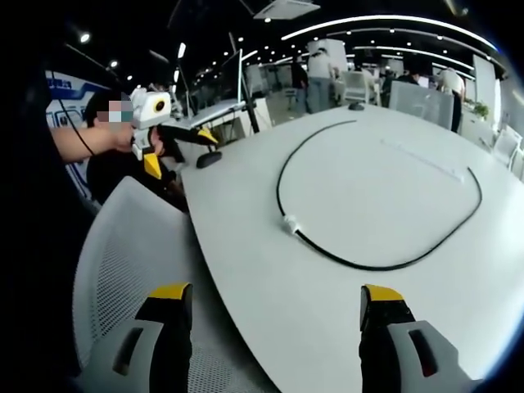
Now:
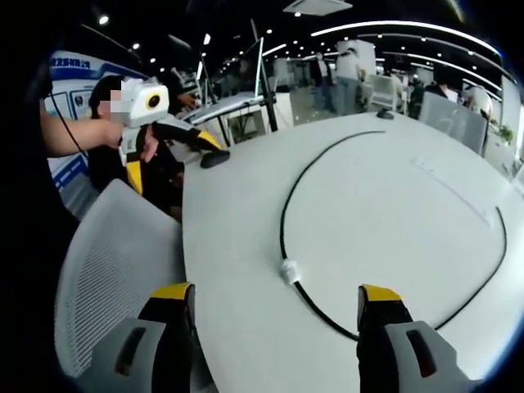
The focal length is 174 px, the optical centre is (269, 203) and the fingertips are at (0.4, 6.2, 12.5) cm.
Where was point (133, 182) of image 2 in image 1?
[152, 171]
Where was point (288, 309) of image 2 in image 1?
[295, 252]
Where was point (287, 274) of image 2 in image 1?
[288, 226]
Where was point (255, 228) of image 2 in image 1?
[256, 202]
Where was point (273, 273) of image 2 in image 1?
[276, 229]
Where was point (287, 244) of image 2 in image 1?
[284, 208]
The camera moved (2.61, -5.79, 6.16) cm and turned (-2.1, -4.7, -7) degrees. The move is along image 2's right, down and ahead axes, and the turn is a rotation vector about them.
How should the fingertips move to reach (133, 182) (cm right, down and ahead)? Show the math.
Match in image 1: (152, 171)
Lens distortion: too large to triangulate
Estimated depth ≈ 20.3 cm
Right of the camera ≈ -20.9 cm
Down from the camera ≈ -3.2 cm
Offset = (right, down, depth) − fingertips = (-20.9, -3.2, 20.3) − (0.4, 6.2, 12.5) = (-21.3, -9.4, 7.8) cm
Between the fingers? no
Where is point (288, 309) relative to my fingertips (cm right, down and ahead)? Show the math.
Match in image 1: (295, 252)
Lens distortion: too large to triangulate
Estimated depth ≈ 17.6 cm
Right of the camera ≈ 2.2 cm
Down from the camera ≈ 12.4 cm
Offset = (right, down, depth) − fingertips = (2.2, 12.4, 17.6) − (0.4, 6.2, 12.5) = (1.8, 6.2, 5.1) cm
Between the fingers? no
